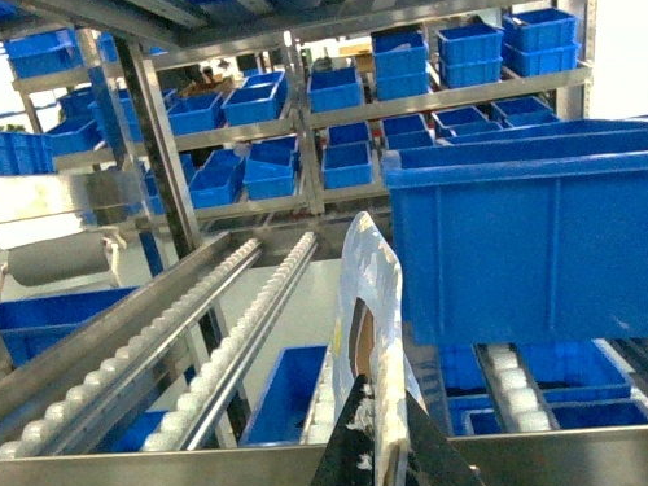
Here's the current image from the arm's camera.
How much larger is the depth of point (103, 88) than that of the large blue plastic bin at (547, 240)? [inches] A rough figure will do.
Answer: 26 inches.
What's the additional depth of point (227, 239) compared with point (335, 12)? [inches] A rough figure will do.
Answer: 9 inches.
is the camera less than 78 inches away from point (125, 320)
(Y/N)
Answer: Y.
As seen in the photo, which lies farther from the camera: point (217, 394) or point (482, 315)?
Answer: Point (217, 394).
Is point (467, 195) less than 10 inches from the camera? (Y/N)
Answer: N.
